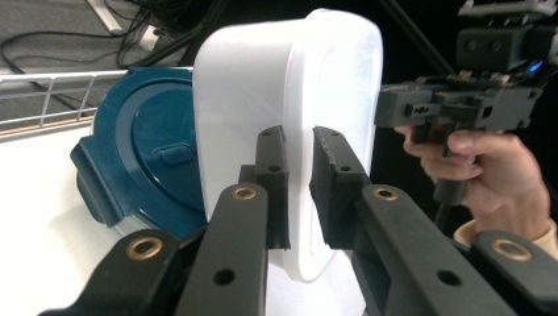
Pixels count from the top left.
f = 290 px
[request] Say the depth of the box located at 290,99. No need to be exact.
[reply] approximately 12 cm
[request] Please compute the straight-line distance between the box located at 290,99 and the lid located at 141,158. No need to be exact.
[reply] approximately 10 cm
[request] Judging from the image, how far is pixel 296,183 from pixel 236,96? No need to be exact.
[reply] approximately 5 cm
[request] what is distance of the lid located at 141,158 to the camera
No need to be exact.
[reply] approximately 17 cm
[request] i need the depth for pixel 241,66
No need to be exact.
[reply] approximately 13 cm
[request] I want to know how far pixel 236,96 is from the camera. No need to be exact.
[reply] approximately 13 cm
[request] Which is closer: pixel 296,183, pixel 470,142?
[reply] pixel 296,183
